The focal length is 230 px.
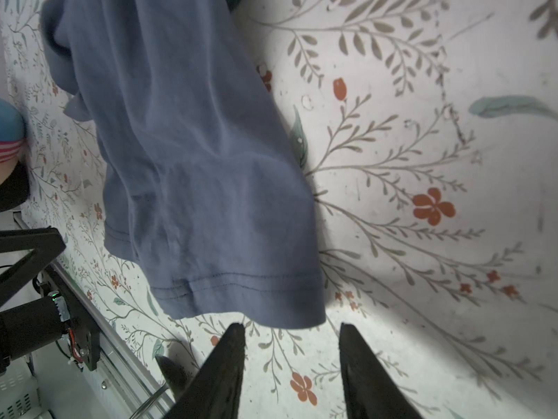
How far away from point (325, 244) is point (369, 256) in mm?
23

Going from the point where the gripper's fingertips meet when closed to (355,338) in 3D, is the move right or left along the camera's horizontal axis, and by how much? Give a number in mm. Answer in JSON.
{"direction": "right", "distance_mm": 22}

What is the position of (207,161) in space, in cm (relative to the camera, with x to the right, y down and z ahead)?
(-4.1, -2.6, 13.6)

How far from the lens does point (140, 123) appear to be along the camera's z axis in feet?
0.450

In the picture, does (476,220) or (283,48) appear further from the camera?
(283,48)

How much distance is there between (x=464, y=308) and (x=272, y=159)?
4.05 inches

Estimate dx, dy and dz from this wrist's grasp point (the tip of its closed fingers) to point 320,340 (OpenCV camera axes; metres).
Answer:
(0.019, 0.020, 0.036)

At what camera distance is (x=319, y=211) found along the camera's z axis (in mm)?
121

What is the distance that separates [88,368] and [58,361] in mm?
184

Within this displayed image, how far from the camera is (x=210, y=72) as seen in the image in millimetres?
116

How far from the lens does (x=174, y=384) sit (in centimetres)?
20.2

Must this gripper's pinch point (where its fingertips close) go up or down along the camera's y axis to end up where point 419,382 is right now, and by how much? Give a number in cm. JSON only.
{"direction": "down", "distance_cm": 2.5}

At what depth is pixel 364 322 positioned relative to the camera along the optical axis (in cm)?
11.5

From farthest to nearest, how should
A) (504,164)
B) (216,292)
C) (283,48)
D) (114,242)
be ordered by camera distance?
(114,242) → (216,292) → (283,48) → (504,164)

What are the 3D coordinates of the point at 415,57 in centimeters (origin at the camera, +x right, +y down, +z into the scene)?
(5.4, -5.6, 8.8)

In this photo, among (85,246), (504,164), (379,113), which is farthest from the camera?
(85,246)

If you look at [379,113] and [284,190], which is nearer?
[379,113]

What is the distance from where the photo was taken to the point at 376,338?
11.3 cm

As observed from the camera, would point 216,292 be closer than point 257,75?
No

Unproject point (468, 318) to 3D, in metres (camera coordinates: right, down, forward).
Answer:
(0.076, 0.041, 0.090)

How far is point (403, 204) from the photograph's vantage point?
9.8 centimetres

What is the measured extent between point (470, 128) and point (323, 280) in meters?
0.090

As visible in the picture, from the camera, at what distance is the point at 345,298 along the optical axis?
0.392 feet

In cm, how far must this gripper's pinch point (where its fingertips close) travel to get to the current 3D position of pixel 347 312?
4.0

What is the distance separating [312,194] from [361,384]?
7.7 centimetres

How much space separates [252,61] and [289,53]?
0.077 feet

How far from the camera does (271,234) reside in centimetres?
12.5
